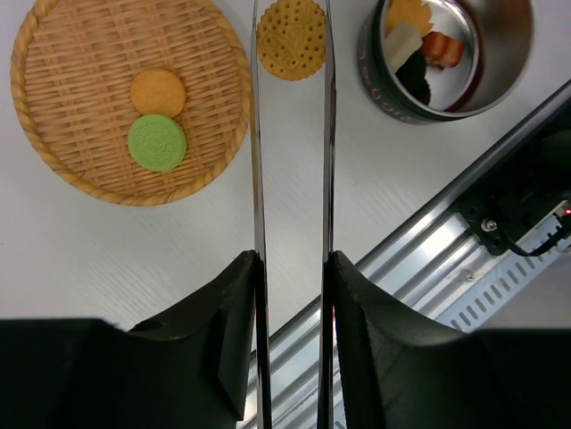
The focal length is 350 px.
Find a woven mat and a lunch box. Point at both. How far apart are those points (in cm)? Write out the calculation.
Woven mat: pixel (71, 80), depth ≈ 26.8 cm
Lunch box: pixel (384, 89), depth ≈ 26.4 cm
Gap across the image ≈ 24.2 cm
Depth gap = 26.8 - 26.4 = 0.4 cm
Distance = sqrt(gap across the image^2 + depth gap^2) = sqrt(24.2^2 + 0.4^2) = 24.2 cm
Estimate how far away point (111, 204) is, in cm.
29.5
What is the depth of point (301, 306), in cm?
32.6
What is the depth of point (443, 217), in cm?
32.9
